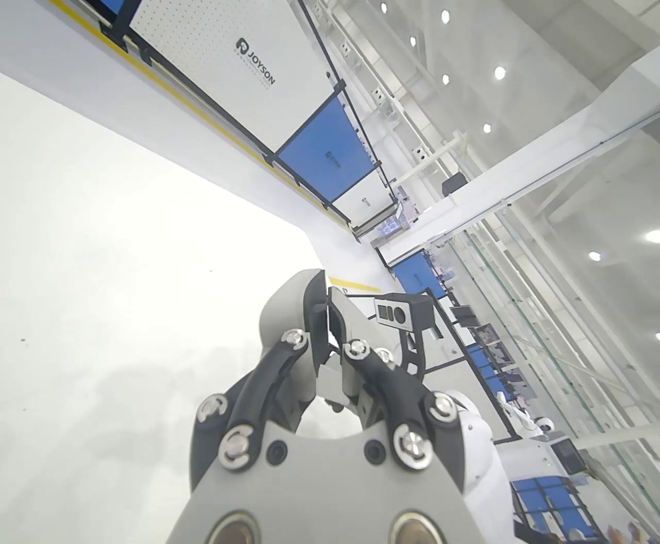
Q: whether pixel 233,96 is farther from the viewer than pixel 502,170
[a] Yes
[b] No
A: [b] No
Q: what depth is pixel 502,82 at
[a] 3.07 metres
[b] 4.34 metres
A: [a] 3.07 metres
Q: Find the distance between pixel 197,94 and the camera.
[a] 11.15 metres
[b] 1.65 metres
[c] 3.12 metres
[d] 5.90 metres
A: [b] 1.65 metres
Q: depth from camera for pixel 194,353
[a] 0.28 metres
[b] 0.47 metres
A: [a] 0.28 metres
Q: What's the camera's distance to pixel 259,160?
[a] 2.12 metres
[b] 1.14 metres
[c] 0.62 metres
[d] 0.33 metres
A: [a] 2.12 metres
